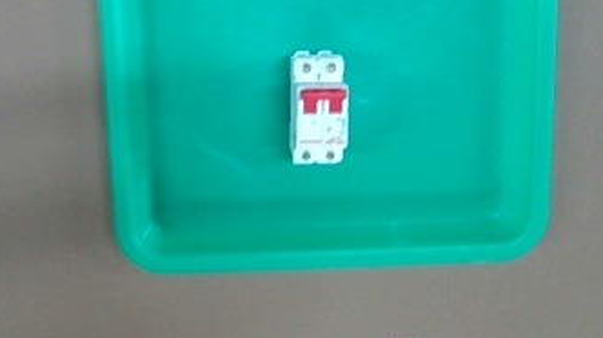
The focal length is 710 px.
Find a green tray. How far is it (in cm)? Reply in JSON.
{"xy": [434, 4], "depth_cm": 53.4}
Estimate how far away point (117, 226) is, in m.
0.546
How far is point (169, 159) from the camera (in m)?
0.558
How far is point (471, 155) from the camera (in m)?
0.554
